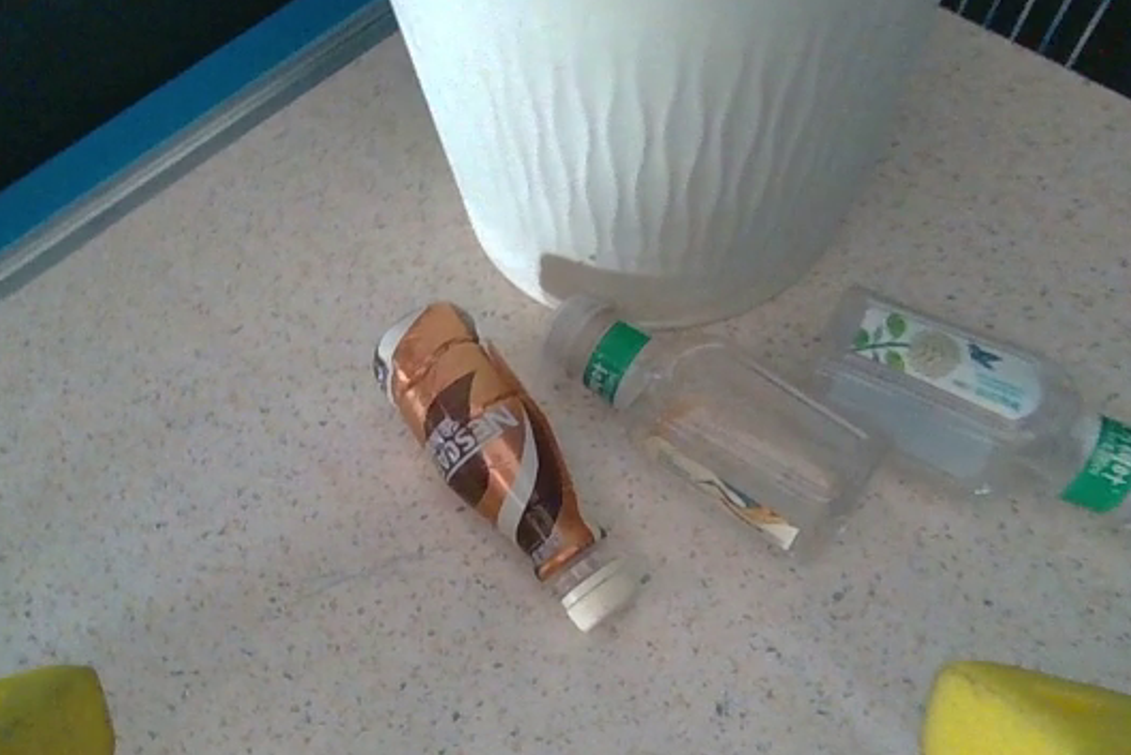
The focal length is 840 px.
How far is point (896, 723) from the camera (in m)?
0.345
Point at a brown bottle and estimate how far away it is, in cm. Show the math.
Pixel: (494, 458)
Opposite edges: (406, 320), (611, 616)
Apparent size = sqrt((611 - 406)^2 + (616 - 320)^2) = 360 px
Real size: about 16.0 cm
Distance = focal length * real size / apparent size = 840 * 16.0 / 360 = 37.3 cm
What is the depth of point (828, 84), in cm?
30.2
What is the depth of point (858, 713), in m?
0.349
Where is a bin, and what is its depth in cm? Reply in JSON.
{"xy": [670, 112], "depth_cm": 29.8}
